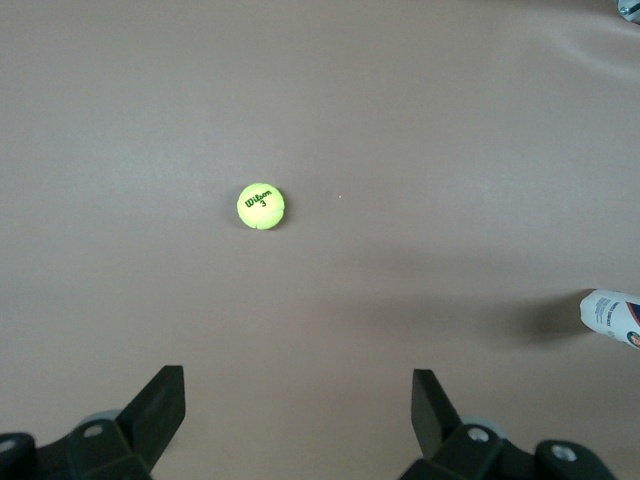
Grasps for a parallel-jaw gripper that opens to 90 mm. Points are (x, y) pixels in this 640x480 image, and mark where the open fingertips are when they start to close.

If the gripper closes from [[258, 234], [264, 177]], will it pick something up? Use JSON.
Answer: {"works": true}

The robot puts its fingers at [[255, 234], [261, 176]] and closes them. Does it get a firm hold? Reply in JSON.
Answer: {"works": true}

